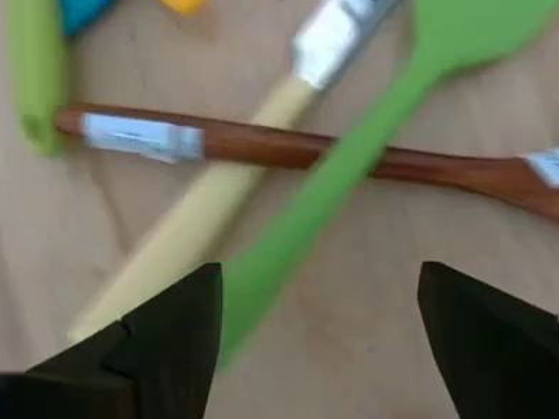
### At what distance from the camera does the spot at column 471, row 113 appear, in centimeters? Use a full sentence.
The spot at column 471, row 113 sits 14.2 centimeters from the camera.

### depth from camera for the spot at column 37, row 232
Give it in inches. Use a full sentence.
From where the picture was taken, the spot at column 37, row 232 is about 6.3 inches away.

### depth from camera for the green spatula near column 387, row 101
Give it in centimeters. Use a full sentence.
From the viewpoint of this photo, the green spatula near column 387, row 101 is 13.3 centimeters away.

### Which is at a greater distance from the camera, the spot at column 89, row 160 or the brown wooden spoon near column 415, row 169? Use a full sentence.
Comparing how far the spot at column 89, row 160 and the brown wooden spoon near column 415, row 169 are from the camera, the farther is the spot at column 89, row 160.

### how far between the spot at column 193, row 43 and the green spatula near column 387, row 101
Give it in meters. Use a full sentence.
distance from the spot at column 193, row 43 to the green spatula near column 387, row 101 is roughly 0.068 meters

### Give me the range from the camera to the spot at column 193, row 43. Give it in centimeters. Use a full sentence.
From the viewpoint of this photo, the spot at column 193, row 43 is 15.2 centimeters away.

